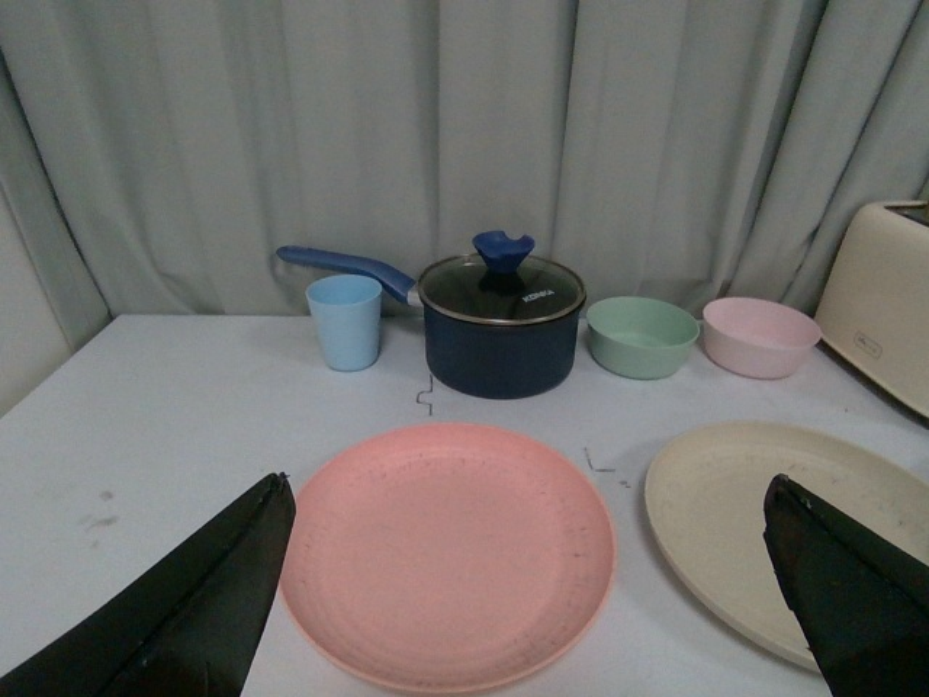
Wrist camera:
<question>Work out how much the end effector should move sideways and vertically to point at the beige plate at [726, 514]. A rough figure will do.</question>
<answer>right by 190 millimeters, down by 252 millimeters</answer>
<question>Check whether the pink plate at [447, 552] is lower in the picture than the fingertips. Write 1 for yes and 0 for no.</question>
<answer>1</answer>
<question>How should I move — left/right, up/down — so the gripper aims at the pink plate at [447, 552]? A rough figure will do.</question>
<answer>left by 20 millimeters, down by 253 millimeters</answer>
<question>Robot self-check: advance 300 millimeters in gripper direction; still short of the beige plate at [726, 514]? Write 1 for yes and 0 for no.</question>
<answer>0</answer>
